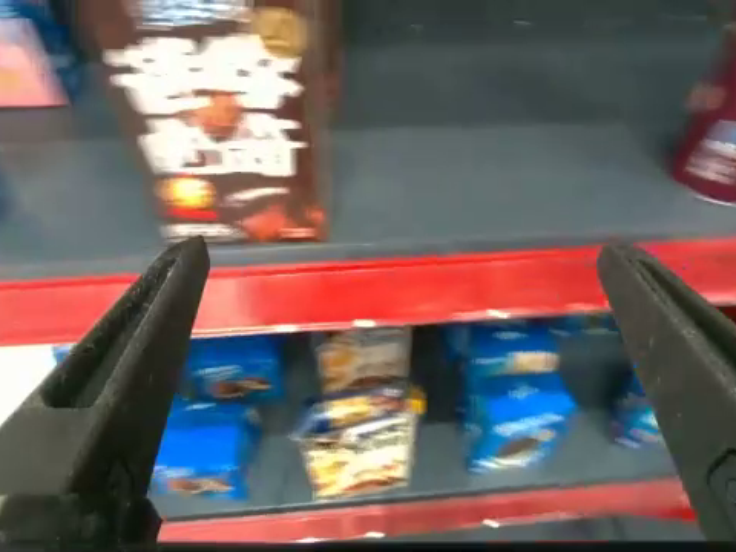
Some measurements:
the surface at (158, 204) distance to camera:
26.0 cm.
the surface at (709, 181) distance to camera:
31.2 cm.
the surface at (606, 417) distance to camera:
67.0 cm.
the surface at (499, 456) distance to camera:
58.1 cm.
